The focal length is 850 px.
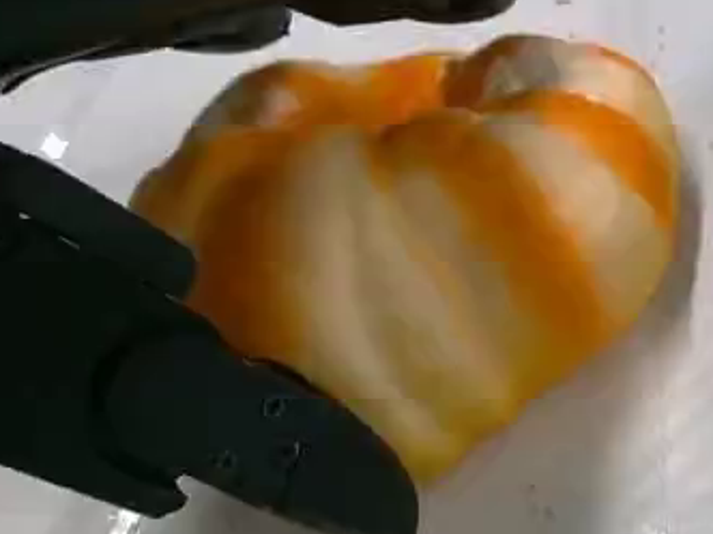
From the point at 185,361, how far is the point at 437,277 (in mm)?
47

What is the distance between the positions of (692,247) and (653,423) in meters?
0.037

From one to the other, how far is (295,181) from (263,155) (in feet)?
0.039

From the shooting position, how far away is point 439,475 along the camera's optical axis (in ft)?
0.483

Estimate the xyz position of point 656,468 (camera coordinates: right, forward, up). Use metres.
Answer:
(0.047, 0.135, -0.032)

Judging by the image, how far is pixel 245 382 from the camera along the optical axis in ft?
0.334

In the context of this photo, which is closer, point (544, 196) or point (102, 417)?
point (102, 417)

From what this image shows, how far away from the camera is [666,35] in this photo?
199 millimetres

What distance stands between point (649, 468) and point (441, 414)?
0.113 feet

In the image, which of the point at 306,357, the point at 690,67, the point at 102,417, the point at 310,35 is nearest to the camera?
the point at 102,417

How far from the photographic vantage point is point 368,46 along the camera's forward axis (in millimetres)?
243

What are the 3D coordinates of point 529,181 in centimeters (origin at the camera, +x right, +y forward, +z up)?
(2.7, 13.3, 1.4)

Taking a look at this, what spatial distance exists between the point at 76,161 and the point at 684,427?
0.647ft

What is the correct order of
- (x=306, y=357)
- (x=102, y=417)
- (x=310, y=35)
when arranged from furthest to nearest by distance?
(x=310, y=35)
(x=306, y=357)
(x=102, y=417)

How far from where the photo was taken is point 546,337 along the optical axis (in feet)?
0.441

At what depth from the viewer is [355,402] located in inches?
5.00

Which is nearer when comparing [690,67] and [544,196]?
[544,196]

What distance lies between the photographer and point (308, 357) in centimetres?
12.6

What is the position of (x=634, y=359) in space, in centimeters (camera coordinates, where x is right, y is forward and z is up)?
(4.8, 14.8, -1.6)

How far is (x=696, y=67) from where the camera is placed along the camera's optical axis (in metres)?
0.189

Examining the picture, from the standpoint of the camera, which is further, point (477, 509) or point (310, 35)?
point (310, 35)

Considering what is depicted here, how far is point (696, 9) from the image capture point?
20.1 centimetres

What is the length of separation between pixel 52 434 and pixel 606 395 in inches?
3.68
